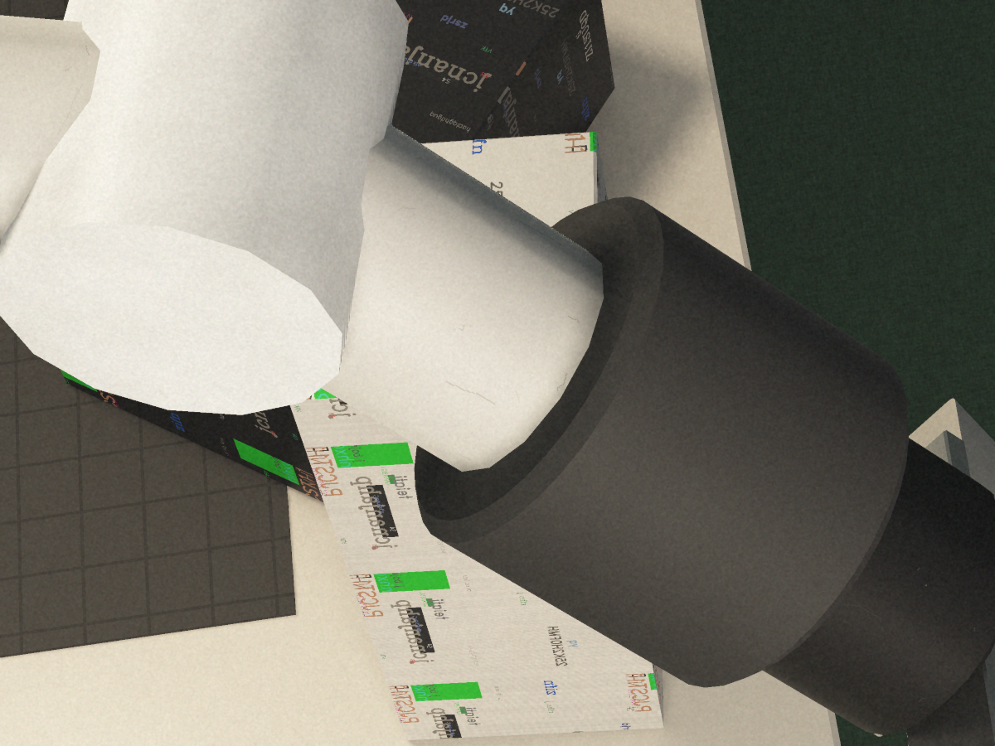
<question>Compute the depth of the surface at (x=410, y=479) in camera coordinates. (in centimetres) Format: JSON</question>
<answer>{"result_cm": 78.1}</answer>
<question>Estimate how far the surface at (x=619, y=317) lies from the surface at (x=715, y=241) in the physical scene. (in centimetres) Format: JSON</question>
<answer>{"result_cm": 43.8}</answer>
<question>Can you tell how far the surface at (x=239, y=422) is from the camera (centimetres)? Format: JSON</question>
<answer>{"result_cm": 93.6}</answer>
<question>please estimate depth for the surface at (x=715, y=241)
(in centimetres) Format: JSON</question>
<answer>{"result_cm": 98.7}</answer>
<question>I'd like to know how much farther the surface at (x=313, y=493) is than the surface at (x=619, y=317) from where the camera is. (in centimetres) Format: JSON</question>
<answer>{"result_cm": 39.9}</answer>
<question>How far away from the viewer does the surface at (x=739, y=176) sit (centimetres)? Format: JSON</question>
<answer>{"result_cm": 211.1}</answer>
